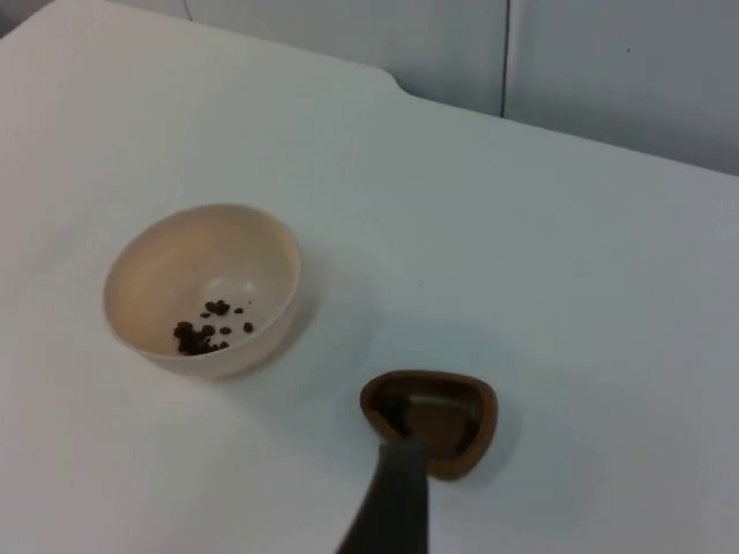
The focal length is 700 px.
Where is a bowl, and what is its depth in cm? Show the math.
Position in the image: (229, 253)
Edge pixels: (107, 276), (296, 300)
Size in pixels = sqrt((296 - 107)^2 + (300 - 276)^2) = 191 px
Real size ≈ 14.4 cm
Distance = focal length * real size / size in pixels = 700 * 14.4 / 191 = 52.8 cm
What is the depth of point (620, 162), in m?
0.626
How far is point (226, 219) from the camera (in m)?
0.553
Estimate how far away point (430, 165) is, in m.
0.651
